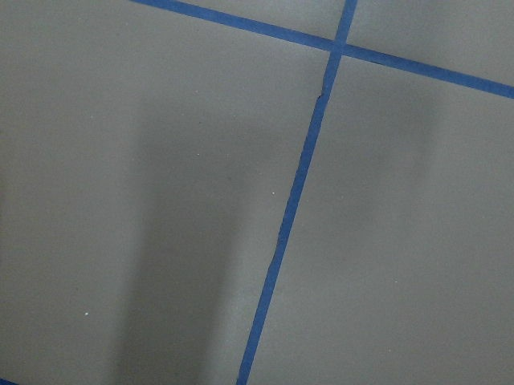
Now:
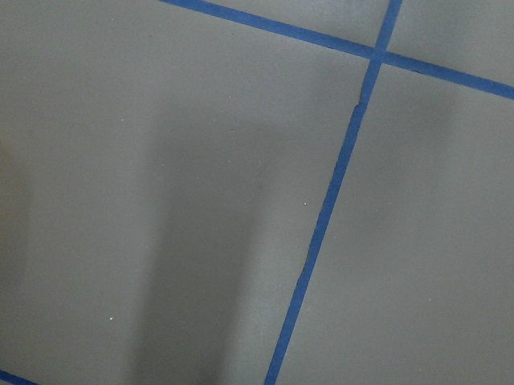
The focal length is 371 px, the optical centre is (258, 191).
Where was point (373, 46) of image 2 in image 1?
[333, 38]
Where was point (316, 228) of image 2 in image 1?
[284, 216]
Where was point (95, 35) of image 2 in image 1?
[64, 35]
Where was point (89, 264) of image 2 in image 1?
[64, 259]
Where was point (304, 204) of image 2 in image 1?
[272, 193]
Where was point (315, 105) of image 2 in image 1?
[279, 97]
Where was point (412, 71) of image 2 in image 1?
[371, 62]
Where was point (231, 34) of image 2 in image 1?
[196, 31]
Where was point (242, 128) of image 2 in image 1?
[209, 121]
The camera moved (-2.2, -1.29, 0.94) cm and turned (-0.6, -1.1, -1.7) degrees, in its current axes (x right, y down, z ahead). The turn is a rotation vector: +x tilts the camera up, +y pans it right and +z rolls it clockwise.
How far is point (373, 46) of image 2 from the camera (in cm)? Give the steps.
In image 1: (333, 38)
Lens distortion: small
Corrected for the turn = (333, 38) rotated by (0.6, 1.1, 1.7) degrees = (345, 35)
Disparity in x = 345 - 373 = -28 px
Pixels from centre = 345 - 258 = 87 px
Depth = (focal length * move right - pixels from centre * move ahead) / disparity = (371 * (-2.2) - 87 * 0.94) / (-28) = (-816.2 - 81.78) / (-28) = -897.98 / (-28) = 32.1 cm
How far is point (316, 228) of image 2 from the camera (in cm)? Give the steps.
In image 1: (284, 216)
Lens distortion: small
Corrected for the turn = (284, 216) rotated by (0.6, 1.1, 1.7) degrees = (290, 213)
Disparity in x = 290 - 316 = -26 px
Pixels from centre = 290 - 258 = 32 px
Depth = (focal length * move right - pixels from centre * move ahead) / disparity = (371 * (-2.2) - 32 * 0.94) / (-26) = (-816.2 - 30.08) / (-26) = -846.28 / (-26) = 32.5 cm
